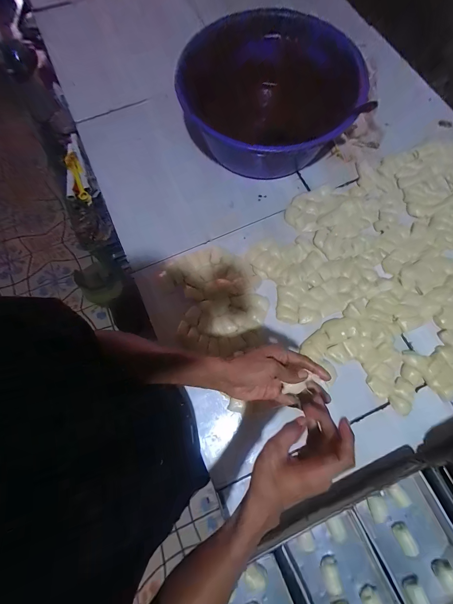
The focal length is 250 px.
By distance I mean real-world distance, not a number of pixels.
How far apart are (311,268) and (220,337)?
0.263 meters

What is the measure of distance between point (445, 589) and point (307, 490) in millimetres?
451

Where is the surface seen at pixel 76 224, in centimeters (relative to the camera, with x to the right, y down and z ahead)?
(-50.2, -25.9, 84.7)

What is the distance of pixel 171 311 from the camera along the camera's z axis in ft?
1.900

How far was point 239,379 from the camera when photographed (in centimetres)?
33.6

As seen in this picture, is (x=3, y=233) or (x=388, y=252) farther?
(x=3, y=233)

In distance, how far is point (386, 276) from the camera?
58.7 cm

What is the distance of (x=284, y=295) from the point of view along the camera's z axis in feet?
1.898

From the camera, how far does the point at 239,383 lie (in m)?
0.338

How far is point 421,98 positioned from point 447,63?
36.2 cm

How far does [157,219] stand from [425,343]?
3.891 feet

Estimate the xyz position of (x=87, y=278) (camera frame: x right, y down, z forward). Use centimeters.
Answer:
(-79.4, -13.3, 144.3)

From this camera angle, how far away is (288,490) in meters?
0.267

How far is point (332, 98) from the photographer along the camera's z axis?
0.785 metres

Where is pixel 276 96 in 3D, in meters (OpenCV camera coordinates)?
(0.148, -0.610, 0.752)

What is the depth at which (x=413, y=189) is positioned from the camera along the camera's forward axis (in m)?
0.642

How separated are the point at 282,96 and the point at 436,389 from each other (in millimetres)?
872

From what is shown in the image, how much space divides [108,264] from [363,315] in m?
1.307

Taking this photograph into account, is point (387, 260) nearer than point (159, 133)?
Yes

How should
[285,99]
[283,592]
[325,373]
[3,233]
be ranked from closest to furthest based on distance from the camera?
[325,373] < [283,592] < [285,99] < [3,233]

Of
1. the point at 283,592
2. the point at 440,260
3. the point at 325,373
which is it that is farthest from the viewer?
the point at 440,260

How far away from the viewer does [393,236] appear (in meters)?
0.611
